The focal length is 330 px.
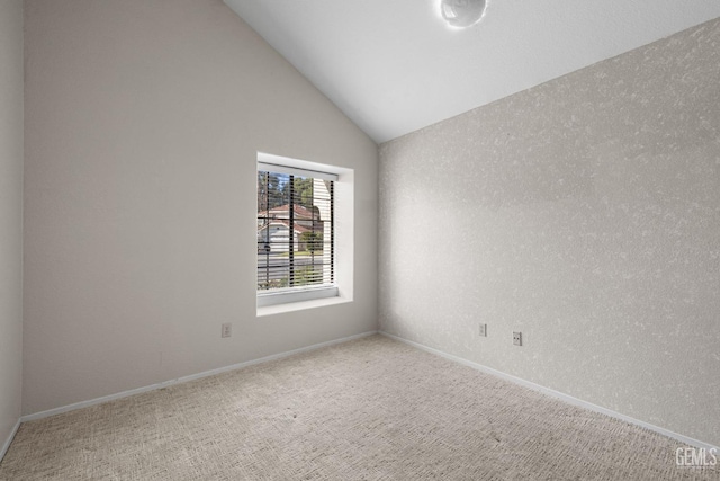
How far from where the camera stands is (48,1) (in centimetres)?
208

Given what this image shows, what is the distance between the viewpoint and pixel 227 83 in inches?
110

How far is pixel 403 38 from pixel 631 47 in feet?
4.78

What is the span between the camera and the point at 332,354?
321 centimetres

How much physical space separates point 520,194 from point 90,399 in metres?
3.37

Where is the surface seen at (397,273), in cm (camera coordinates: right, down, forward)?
(41, 36, 366)

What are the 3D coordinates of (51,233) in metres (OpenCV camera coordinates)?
(-1.94, -0.04, 2.08)

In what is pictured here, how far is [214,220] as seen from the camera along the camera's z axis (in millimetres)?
2730

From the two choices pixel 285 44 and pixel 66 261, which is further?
pixel 285 44

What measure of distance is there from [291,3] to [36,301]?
8.89 ft

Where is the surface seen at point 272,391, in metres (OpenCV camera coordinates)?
(-0.64, 1.11, 2.45)

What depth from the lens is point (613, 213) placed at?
2078 millimetres

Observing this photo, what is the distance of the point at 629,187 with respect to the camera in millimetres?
2018

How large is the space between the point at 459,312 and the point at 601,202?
1410 mm

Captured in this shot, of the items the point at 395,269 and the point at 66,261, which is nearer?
the point at 66,261

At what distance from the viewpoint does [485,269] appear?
2.79 meters

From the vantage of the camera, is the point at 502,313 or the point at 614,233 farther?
the point at 502,313

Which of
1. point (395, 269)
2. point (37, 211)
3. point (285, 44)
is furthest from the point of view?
point (395, 269)

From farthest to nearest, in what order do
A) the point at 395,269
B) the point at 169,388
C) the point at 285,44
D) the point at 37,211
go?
the point at 395,269 → the point at 285,44 → the point at 169,388 → the point at 37,211

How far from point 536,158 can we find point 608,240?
750 mm

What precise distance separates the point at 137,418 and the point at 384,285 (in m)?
2.49

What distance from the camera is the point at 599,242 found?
215 cm

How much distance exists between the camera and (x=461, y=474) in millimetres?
1598
